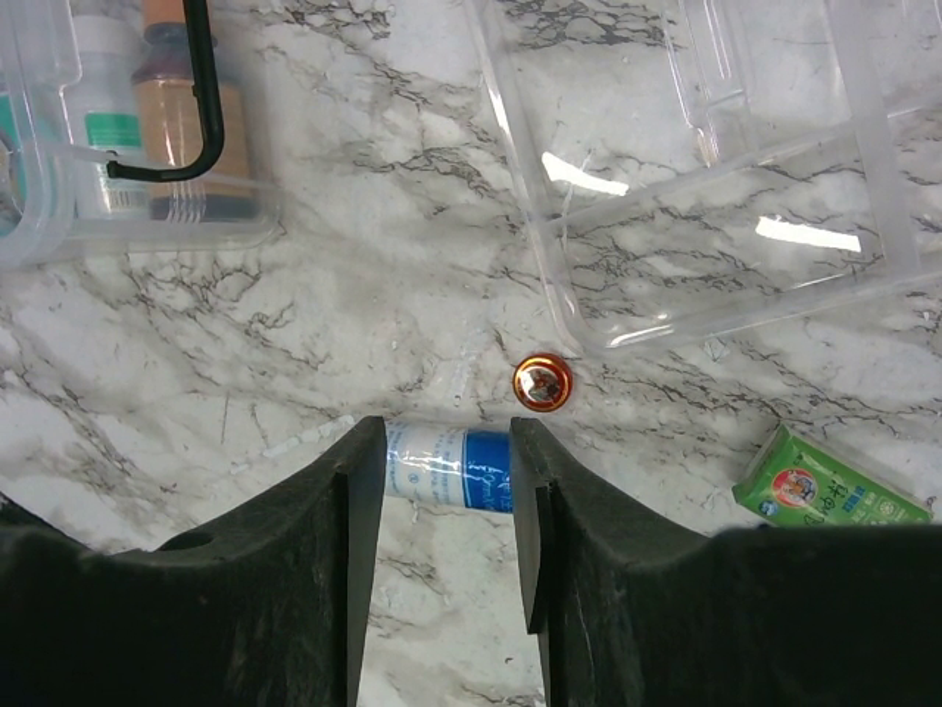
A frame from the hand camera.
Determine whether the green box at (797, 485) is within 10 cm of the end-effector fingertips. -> no
